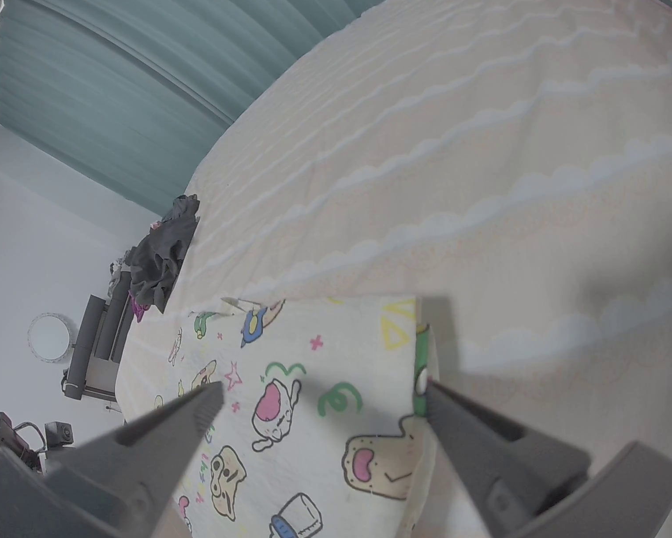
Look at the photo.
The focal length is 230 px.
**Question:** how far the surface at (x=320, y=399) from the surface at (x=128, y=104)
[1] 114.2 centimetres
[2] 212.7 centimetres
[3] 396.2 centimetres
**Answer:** 2

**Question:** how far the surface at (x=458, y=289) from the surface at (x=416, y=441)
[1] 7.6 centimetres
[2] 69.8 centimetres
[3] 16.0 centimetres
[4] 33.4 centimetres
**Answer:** 1

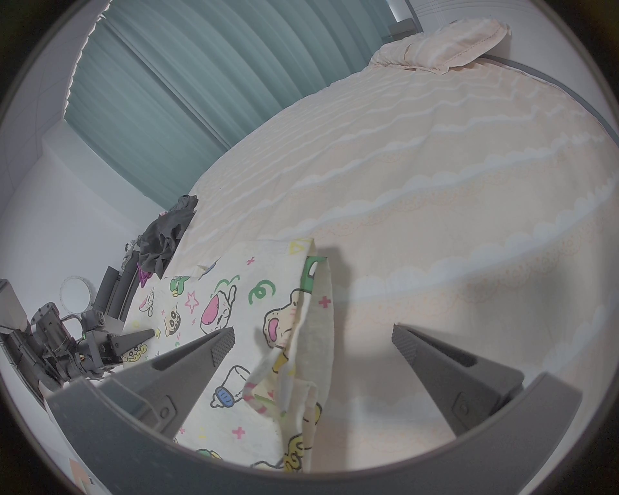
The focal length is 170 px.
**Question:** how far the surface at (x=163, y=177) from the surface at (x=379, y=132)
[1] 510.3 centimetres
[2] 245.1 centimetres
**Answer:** 2

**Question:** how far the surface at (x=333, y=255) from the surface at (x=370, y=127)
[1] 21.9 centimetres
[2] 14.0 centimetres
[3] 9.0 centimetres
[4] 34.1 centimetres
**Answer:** 1

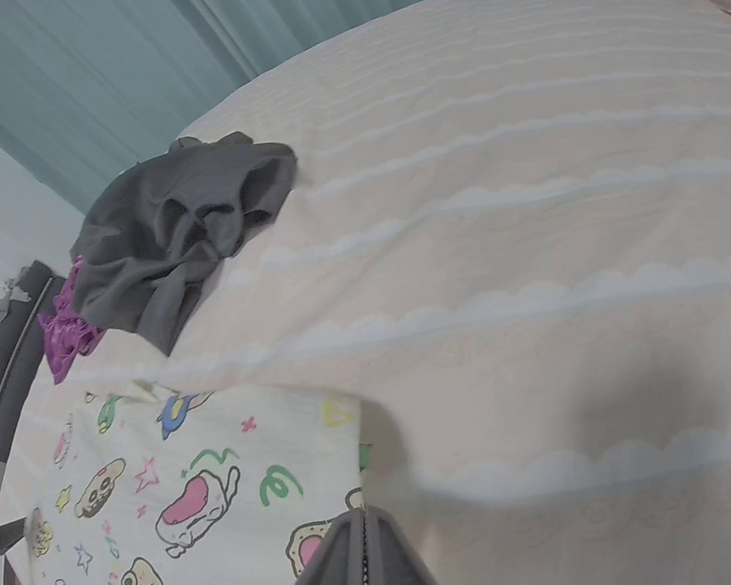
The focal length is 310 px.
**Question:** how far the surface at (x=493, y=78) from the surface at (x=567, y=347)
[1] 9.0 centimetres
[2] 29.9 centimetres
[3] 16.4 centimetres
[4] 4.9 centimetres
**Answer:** 2

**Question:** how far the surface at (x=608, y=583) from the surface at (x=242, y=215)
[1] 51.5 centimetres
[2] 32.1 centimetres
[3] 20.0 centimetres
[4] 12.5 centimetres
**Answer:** 2

